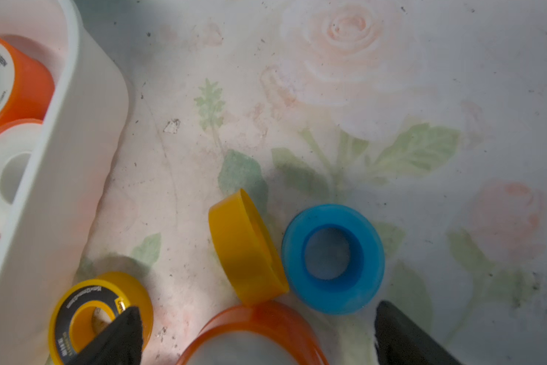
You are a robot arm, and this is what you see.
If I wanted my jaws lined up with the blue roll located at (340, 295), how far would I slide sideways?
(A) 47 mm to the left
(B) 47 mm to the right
B
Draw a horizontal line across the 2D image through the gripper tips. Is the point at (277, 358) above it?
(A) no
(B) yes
A
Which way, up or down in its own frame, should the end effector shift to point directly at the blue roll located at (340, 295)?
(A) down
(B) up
A
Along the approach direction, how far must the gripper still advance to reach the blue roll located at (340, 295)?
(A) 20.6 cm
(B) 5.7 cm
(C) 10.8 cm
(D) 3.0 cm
D
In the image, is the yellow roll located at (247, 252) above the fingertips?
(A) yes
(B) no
A
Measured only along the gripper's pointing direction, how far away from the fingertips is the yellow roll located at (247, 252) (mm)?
22 mm.
